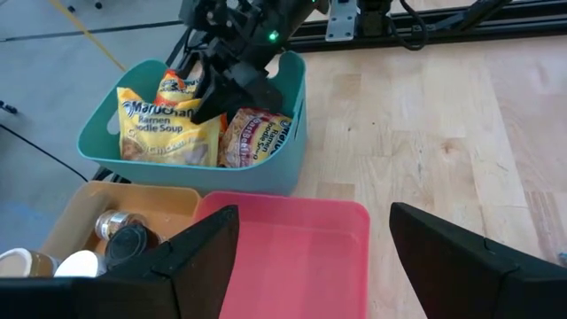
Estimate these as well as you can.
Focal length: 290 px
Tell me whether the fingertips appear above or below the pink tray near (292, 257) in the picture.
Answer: above
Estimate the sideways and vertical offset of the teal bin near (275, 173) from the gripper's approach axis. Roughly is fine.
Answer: 2cm to the left / 6cm down
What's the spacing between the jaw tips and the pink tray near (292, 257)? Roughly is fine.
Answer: ~24cm
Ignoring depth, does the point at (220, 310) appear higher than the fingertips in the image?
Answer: no
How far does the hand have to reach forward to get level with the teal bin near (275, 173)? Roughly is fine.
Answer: ~18cm
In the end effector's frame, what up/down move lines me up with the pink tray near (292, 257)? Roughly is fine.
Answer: 16cm down
